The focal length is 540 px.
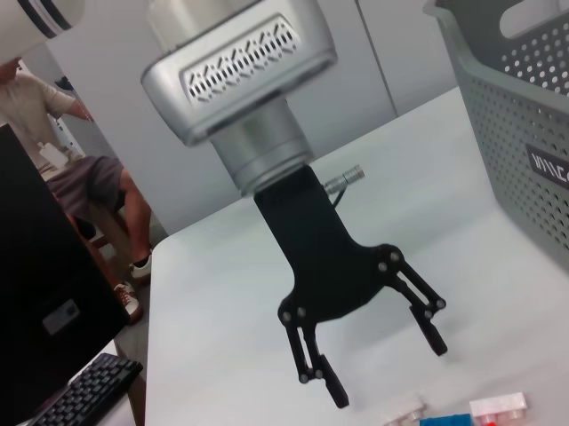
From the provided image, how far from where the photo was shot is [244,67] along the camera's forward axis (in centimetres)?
27.5

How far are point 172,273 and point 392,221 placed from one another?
0.282 meters

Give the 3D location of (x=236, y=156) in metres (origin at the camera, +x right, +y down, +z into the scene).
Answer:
(-0.032, -0.036, 0.320)

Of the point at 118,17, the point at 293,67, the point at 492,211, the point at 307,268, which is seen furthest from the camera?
the point at 118,17

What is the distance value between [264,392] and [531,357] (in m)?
0.197

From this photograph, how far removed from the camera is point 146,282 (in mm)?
2302

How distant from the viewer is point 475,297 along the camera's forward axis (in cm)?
41.7

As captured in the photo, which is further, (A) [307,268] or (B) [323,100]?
(B) [323,100]

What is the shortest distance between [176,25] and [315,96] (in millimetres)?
471

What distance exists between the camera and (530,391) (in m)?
0.331

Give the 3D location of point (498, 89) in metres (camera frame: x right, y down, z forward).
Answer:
(0.131, -0.080, 0.341)

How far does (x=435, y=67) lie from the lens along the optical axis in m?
0.777

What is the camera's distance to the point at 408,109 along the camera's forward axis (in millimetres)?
800

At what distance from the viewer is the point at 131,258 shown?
2360 millimetres

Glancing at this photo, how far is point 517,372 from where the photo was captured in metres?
0.346

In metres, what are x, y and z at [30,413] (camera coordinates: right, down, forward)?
(-0.368, 0.280, 0.772)

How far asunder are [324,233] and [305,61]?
0.108 metres

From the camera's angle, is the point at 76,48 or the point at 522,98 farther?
the point at 76,48

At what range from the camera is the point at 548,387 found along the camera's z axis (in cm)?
32.8

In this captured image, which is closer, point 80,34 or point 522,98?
point 522,98

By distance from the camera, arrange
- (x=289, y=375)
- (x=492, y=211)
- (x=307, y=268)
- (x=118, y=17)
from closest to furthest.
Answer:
(x=307, y=268) < (x=289, y=375) < (x=492, y=211) < (x=118, y=17)

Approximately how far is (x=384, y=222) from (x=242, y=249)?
0.587ft

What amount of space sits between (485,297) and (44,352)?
0.607 m
